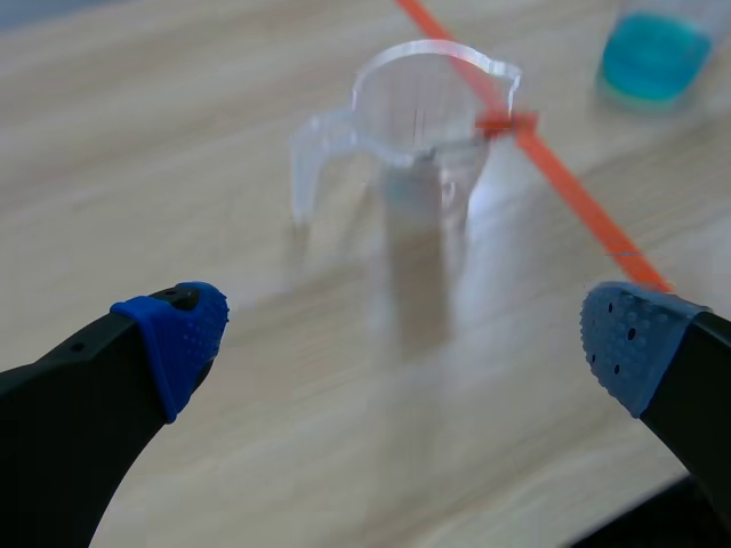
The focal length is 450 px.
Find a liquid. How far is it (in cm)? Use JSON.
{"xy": [656, 54], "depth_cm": 34.8}
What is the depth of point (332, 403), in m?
0.264
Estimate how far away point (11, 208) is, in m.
0.329
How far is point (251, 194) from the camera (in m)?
0.332
